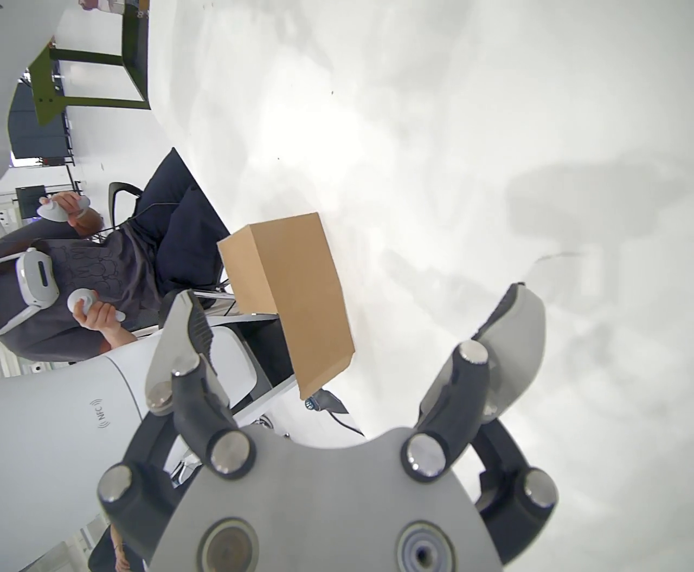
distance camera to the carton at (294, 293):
23.8 cm.
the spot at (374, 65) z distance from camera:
18.0 cm.
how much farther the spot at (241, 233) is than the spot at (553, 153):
9.9 cm.
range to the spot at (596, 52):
10.4 cm.
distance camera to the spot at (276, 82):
24.9 cm.
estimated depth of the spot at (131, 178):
243.0 cm.
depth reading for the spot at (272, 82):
25.2 cm.
